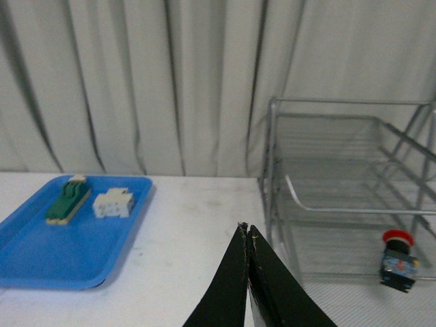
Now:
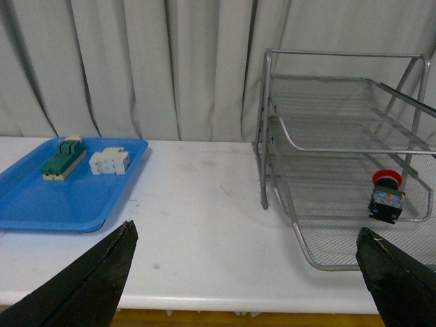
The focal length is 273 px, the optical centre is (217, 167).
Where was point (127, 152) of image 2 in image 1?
[131, 194]
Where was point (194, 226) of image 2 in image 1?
[198, 280]
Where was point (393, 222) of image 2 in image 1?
[406, 291]
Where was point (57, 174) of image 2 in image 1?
[61, 218]
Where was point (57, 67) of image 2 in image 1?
[62, 107]
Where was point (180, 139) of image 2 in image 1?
[184, 174]
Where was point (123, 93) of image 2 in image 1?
[127, 132]
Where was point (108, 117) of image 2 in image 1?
[112, 154]
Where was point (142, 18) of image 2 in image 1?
[146, 62]
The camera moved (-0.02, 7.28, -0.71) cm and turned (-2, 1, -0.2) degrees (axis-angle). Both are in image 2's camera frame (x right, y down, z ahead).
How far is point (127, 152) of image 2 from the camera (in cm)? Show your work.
Match in image 1: (131, 194)
Lens distortion: small
Without the rotation = (131, 194) rotated by (2, -1, 0.2) degrees = (126, 184)
Shift in y = 184 - 152 = 32 px
Pixels from centre = 184 - 167 = 17 px
Depth = (focal length * move down - pixels from centre * move ahead) / shift = (273 * 7.28 - 17 * (-0.71)) / 32 = (1987.44 - (-12.07)) / 32 = 1999.51 / 32 = 62.5 cm
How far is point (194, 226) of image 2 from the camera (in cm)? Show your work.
Match in image 1: (198, 280)
Lens distortion: small
Without the rotation = (198, 280) rotated by (2, -1, 0.2) degrees = (193, 269)
Shift in y = 269 - 226 = 43 px
Pixels from centre = 269 - 167 = 102 px
Depth = (focal length * move down - pixels from centre * move ahead) / shift = (273 * 7.28 - 102 * (-0.71)) / 43 = (1987.44 - (-72.42)) / 43 = 2059.86 / 43 = 47.9 cm
